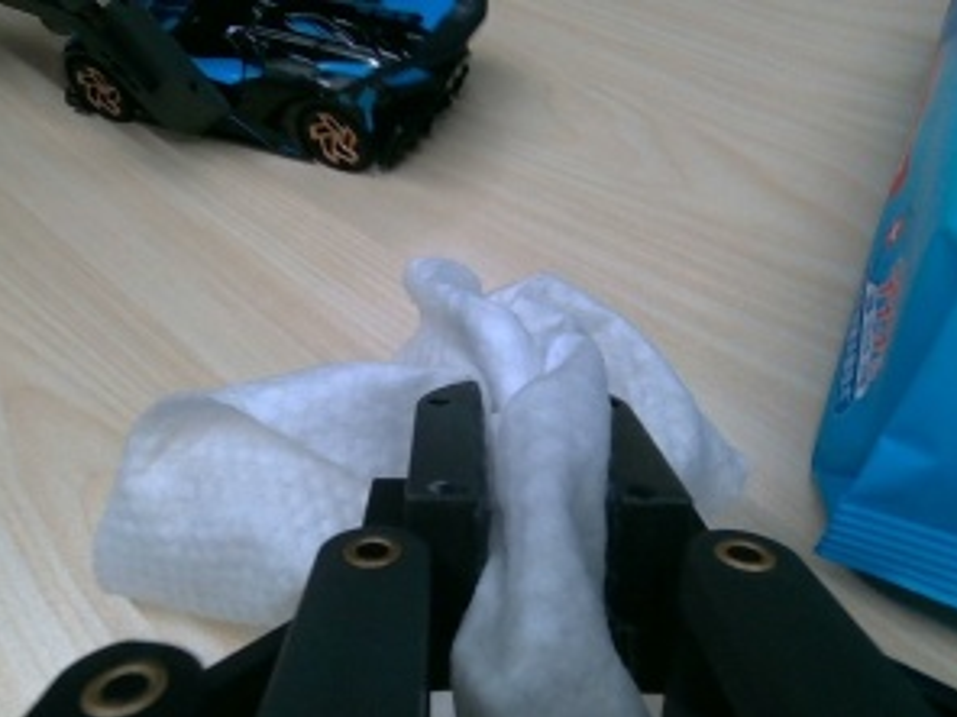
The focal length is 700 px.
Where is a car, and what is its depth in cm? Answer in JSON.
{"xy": [318, 79], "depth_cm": 19.7}
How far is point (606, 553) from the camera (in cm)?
8.0
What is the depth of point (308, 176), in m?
0.212
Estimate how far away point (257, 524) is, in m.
0.103
